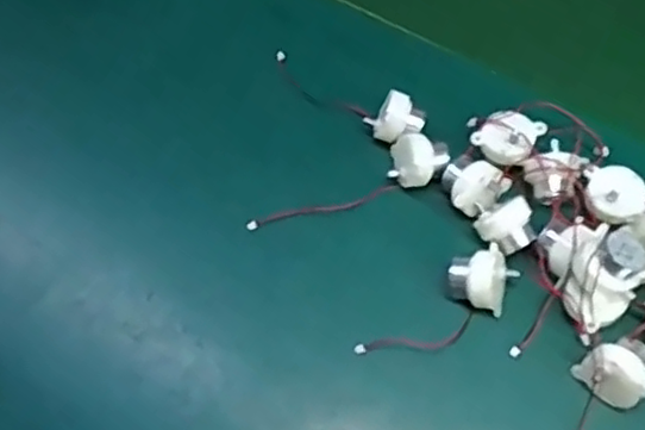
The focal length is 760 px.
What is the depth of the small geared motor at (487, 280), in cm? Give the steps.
Endpoints: (447, 269), (504, 295)
Physical size ≈ 3.5 cm
Size in the image = √((504 - 447)² + (295 - 269)²) = 63 px
Depth = focal length × physical size / size in the image = 760 × 3.5 / 63 = 42.2 cm
